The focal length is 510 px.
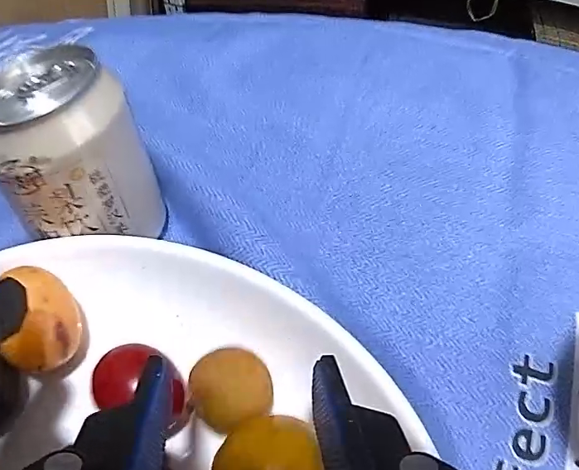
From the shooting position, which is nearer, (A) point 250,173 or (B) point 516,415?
(B) point 516,415

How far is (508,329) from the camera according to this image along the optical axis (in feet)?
0.624

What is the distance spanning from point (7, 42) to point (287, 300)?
14.18 inches

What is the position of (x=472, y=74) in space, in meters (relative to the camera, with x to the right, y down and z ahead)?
(0.112, -0.097, 0.285)

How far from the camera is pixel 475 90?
0.276 m

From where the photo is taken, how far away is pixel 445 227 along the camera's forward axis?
0.726ft

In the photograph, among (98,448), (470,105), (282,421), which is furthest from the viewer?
(470,105)

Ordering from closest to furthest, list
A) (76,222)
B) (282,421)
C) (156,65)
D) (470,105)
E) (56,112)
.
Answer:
(282,421)
(56,112)
(76,222)
(470,105)
(156,65)

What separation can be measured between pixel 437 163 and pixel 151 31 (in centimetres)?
22.6

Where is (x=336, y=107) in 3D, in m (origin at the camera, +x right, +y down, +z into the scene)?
(0.026, -0.069, 0.272)

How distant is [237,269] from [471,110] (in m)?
0.170

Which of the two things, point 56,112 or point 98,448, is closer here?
point 98,448

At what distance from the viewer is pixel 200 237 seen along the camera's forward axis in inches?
8.72

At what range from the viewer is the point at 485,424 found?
167mm

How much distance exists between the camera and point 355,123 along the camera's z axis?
26.3cm

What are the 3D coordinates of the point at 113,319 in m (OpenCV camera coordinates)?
(-0.067, 0.032, 0.185)

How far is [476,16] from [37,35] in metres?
0.936

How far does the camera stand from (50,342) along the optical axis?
16.5cm

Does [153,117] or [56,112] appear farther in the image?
[153,117]

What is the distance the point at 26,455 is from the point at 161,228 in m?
0.115

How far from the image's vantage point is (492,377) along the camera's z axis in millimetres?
178

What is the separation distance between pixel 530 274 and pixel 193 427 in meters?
0.151

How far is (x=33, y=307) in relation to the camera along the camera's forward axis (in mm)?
163
